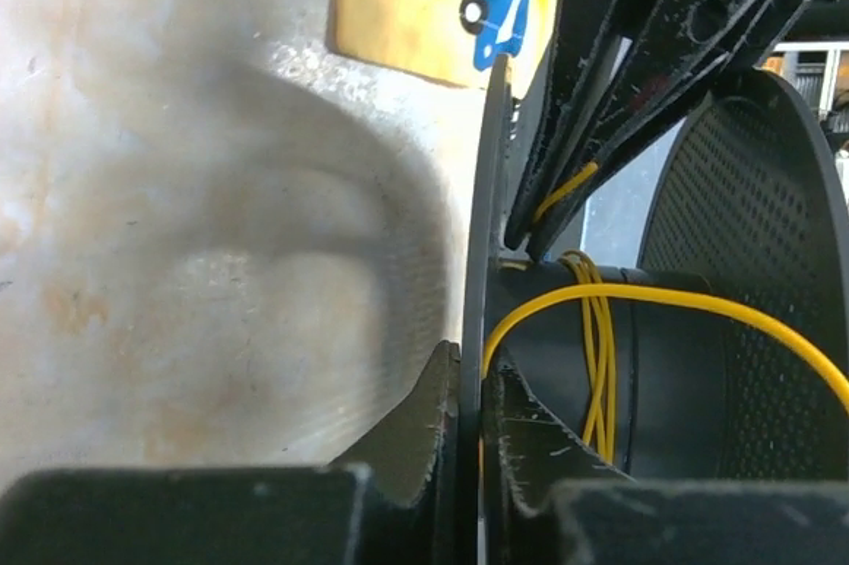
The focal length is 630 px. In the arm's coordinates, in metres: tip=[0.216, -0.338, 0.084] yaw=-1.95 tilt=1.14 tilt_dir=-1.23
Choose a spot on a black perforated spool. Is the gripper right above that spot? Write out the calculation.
Black perforated spool: pixel (748, 227)
Where the gripper would land: (252, 312)
Gap right in the image: about 0.059 m
Gap up in the image: about 0.029 m
Image right, in the arm's axes = (cos(yaw), sin(yaw)) = (cos(-1.95), sin(-1.95)) = (-0.370, -0.929)
Image up, in the arm's axes = (-sin(yaw), cos(yaw)) = (0.929, -0.370)
Move = gap right * image right + gap up * image up = 0.059 * (-0.370, -0.929) + 0.029 * (0.929, -0.370) = (0.005, -0.066) m
Target = tip + move = (0.216, -0.338) + (0.005, -0.066) = (0.221, -0.404) m
Length of the move = sqrt(0.005^2 + (-0.066)^2) = 0.066 m
Lined up (within 0.02 m)? 0.066 >= 0.02, so no
